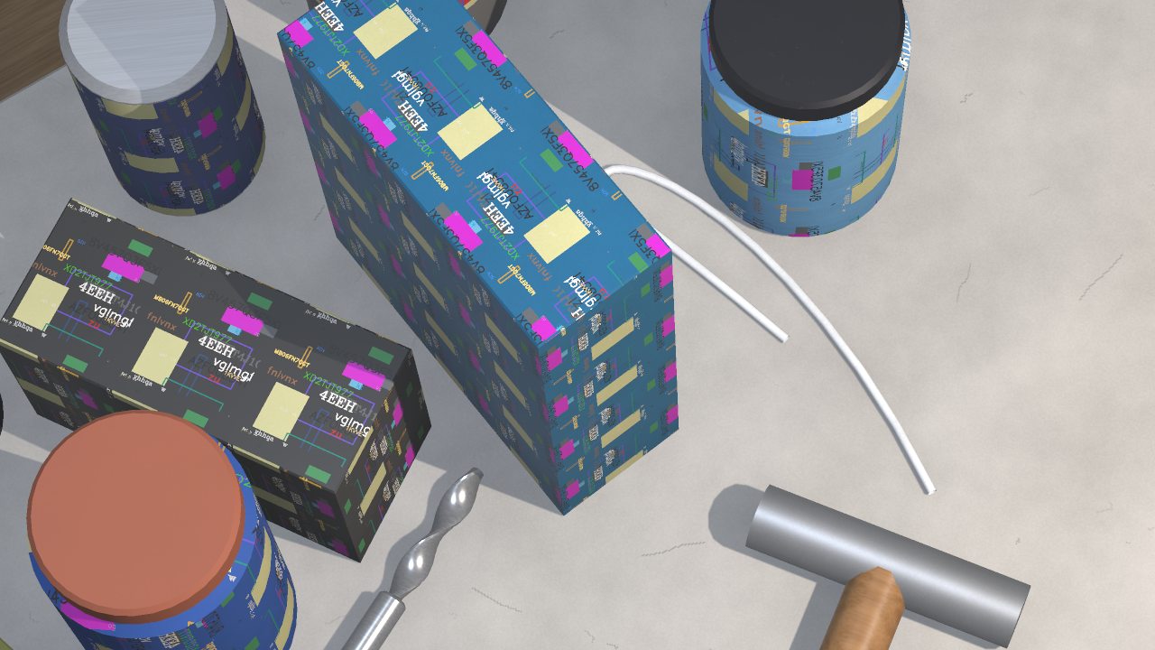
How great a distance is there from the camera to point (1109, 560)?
1.309 meters

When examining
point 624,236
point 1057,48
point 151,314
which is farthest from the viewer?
point 1057,48

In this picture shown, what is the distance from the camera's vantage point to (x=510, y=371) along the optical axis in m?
1.217

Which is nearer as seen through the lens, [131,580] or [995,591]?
[131,580]

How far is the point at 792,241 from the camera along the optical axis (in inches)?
53.63

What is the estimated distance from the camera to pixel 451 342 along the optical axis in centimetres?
128.9

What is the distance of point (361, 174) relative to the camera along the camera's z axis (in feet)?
4.011

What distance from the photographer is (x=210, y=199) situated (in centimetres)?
136.2

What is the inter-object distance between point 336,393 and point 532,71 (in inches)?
8.29

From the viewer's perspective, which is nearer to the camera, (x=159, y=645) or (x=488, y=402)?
(x=159, y=645)

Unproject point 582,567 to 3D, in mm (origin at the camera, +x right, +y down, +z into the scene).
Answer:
(2, 97, 1317)

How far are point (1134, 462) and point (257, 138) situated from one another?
15.07 inches

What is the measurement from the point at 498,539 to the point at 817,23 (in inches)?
9.67

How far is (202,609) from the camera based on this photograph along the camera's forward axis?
118.3 cm

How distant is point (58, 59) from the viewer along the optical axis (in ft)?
6.559

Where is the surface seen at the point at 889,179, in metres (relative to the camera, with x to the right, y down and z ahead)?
(0.129, -0.060, 1.356)

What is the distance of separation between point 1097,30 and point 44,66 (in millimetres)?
816
